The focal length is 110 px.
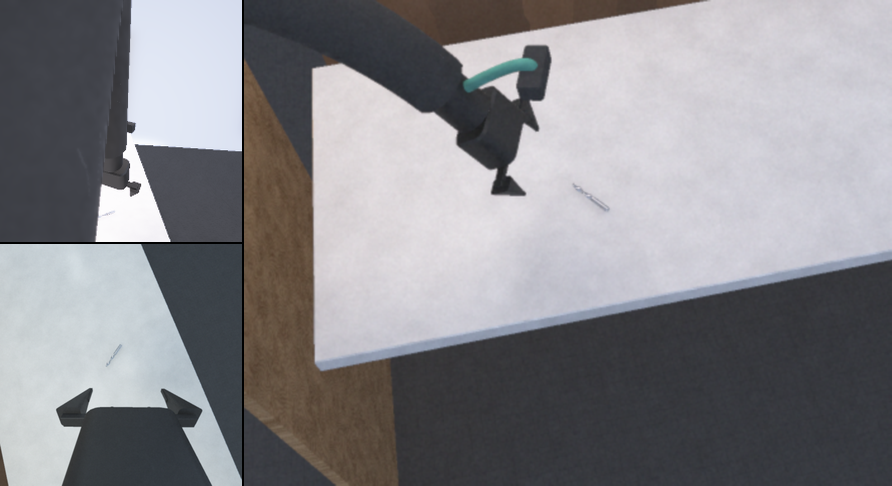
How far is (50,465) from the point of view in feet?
0.922

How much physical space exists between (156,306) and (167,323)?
5.7 centimetres

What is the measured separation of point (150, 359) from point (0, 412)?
44.0 cm

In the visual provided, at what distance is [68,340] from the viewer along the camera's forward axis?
0.306 metres

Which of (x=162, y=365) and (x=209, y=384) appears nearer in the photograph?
(x=162, y=365)

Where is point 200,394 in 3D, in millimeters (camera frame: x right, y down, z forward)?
(191, 70, 262)

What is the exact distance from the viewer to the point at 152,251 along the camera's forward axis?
4.196 feet

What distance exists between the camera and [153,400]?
0.890 ft

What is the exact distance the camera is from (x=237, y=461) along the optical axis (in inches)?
40.23

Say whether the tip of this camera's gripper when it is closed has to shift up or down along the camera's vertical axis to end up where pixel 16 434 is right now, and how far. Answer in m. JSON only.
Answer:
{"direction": "down", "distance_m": 0.155}

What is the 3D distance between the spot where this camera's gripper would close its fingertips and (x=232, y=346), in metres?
1.493

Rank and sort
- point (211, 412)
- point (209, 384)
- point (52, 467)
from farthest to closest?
1. point (209, 384)
2. point (52, 467)
3. point (211, 412)

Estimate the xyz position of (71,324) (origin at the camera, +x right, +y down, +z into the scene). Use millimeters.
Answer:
(-141, -114, 309)

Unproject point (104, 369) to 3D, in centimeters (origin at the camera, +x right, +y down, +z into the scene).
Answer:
(-4.3, 1.1, 28.9)

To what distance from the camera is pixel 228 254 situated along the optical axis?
1.195 metres

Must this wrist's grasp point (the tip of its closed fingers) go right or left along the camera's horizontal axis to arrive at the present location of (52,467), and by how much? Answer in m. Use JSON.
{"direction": "left", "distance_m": 0.185}

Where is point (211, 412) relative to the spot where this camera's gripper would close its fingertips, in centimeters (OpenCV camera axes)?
(20.5, 7.6, 10.3)

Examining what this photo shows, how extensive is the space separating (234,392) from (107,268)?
4.884 feet

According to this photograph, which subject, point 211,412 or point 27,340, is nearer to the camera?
point 211,412

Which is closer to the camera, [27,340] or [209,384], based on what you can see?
[27,340]

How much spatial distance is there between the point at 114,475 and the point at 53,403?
30.2cm

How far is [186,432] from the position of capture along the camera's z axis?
0.847ft

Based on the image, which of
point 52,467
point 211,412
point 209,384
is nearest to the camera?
point 211,412

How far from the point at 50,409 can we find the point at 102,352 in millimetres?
206

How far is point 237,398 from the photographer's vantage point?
1.067 meters

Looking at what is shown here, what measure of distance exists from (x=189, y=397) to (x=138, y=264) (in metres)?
0.379

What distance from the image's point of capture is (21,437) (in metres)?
0.294
